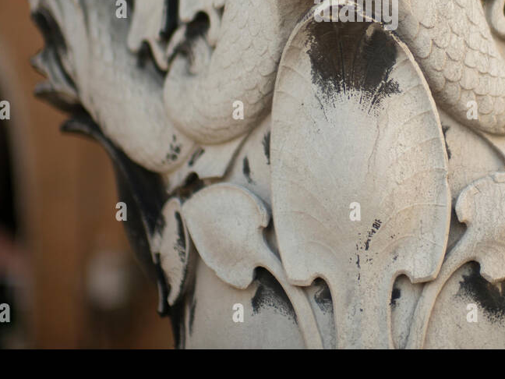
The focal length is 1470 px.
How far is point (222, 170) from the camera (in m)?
1.77
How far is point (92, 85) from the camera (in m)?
1.94
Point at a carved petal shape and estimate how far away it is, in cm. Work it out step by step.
Location: (356, 171)
Opposite edges: (329, 1), (375, 345)
Size in pixels = √((375 − 329)² + (345 − 1)²) = 347 px
Physical size ≈ 38.1 cm
Depth = focal length × physical size / size in pixels = 1470 × 38.1 / 347 = 161.4 cm
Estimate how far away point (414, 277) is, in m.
1.60
